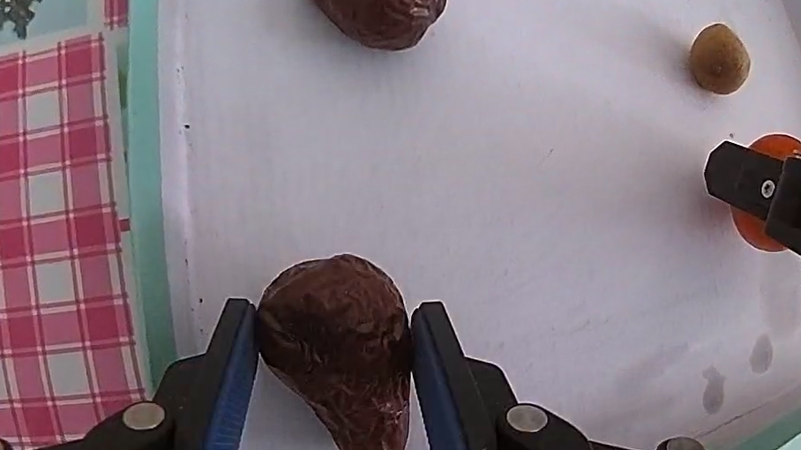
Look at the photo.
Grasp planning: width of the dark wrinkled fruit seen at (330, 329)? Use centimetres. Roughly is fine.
3
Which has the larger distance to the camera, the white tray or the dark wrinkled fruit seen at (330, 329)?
white tray
